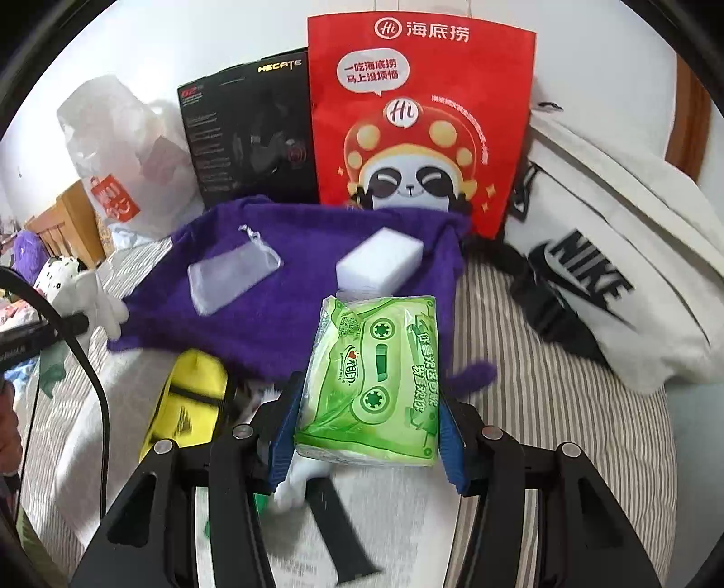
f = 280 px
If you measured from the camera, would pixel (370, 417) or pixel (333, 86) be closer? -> pixel (370, 417)
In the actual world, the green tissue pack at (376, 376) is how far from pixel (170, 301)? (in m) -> approx. 0.29 m
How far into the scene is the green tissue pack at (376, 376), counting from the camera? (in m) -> approx. 0.10 m
